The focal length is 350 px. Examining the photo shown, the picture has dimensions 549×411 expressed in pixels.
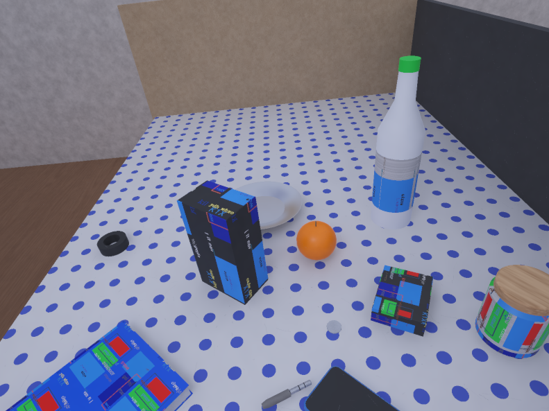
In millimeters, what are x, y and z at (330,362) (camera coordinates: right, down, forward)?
(73, 209, 459)

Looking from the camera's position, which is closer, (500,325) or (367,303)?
(500,325)

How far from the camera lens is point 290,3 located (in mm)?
1098

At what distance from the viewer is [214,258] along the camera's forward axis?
0.53 metres

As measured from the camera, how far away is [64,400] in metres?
0.43

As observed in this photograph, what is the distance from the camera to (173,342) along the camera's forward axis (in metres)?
0.51

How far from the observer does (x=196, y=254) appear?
555 mm

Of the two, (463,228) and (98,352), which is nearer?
(98,352)

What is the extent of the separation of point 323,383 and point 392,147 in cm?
37.0

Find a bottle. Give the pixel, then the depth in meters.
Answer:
(398, 152), 0.569 meters

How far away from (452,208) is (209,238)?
1.618 ft

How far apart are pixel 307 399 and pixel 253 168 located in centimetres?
59.9

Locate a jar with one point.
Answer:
(516, 311)

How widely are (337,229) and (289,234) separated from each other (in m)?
0.09

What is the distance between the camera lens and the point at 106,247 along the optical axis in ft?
2.19

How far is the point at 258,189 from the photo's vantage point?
0.80 metres

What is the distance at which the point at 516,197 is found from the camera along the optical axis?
0.70 m

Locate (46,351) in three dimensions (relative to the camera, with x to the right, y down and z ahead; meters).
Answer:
(-0.340, 0.217, 0.515)

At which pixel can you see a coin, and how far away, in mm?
(334, 326), 500 mm

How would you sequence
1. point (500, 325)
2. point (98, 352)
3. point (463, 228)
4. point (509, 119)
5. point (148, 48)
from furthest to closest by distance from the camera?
point (148, 48)
point (509, 119)
point (463, 228)
point (98, 352)
point (500, 325)
